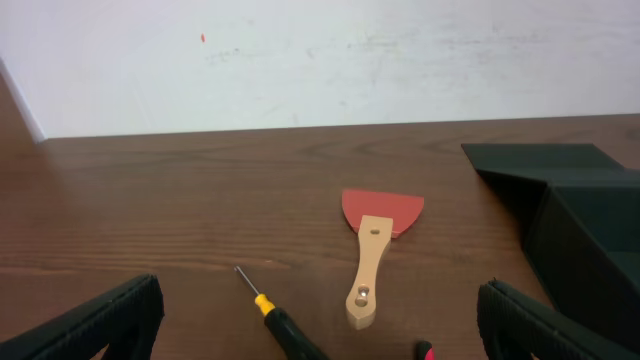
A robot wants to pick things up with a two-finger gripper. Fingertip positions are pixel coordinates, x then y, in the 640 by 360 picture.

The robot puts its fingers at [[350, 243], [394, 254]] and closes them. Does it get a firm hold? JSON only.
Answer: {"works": true}

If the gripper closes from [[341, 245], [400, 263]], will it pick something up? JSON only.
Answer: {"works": true}

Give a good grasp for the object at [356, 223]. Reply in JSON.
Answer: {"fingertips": [[346, 245], [399, 255]]}

